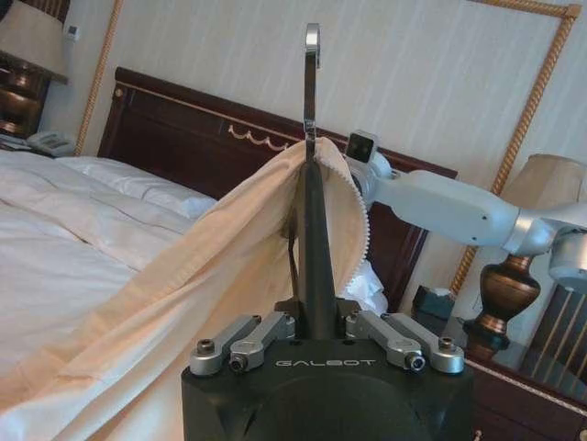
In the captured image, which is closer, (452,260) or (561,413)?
(561,413)

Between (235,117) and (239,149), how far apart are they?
0.169 meters

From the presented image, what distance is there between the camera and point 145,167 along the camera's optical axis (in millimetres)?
2055

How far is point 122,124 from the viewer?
81.97 inches

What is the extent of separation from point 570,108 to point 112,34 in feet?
7.952

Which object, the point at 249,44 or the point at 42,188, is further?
the point at 249,44

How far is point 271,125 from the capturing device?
72.19 inches

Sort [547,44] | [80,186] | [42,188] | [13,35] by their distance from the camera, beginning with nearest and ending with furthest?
1. [42,188]
2. [80,186]
3. [547,44]
4. [13,35]

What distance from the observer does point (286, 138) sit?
5.959 feet

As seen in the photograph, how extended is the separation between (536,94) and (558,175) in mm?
468

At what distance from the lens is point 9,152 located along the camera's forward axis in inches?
53.73

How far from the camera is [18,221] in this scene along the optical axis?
82.9cm

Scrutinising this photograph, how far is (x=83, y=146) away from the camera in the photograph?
86.48 inches

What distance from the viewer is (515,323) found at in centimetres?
158.1

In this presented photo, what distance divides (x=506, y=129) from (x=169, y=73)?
5.791 feet

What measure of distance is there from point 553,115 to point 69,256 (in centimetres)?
184.7

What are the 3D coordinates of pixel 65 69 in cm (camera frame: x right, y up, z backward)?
(-136.5, 92.3, -211.5)

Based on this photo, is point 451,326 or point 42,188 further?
point 451,326

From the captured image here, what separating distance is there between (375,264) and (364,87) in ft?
2.814

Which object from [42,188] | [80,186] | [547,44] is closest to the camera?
[42,188]

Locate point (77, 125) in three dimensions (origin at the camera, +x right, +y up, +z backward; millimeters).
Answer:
(-1352, 617, -2212)

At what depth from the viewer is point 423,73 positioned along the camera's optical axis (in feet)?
5.512

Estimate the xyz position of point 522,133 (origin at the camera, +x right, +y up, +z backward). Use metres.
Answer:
(0.990, 0.401, -1.570)
